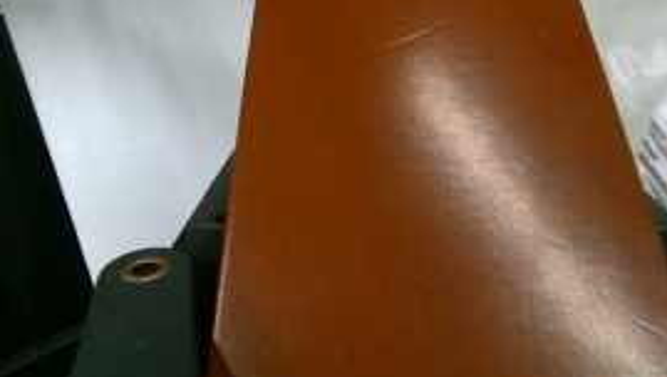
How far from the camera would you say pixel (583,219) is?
7.2 centimeters
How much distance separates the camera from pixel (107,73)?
26.4 centimeters
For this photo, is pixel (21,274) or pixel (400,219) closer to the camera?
Pixel (400,219)
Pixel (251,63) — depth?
8.7 centimeters
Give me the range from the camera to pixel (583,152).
7.6 centimeters
